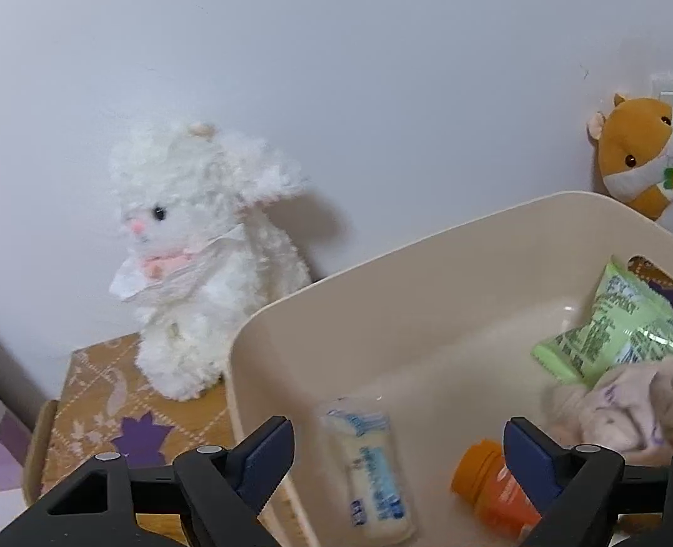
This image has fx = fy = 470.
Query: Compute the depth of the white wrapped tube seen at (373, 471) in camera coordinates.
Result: 29.0 cm
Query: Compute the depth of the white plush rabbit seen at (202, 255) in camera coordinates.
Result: 31.4 cm
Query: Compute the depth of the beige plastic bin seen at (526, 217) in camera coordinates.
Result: 32.9 cm
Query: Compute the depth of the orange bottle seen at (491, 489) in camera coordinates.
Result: 24.3 cm
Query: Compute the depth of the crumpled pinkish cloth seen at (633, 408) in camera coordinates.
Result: 21.0 cm
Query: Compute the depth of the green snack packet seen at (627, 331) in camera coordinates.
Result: 26.9 cm
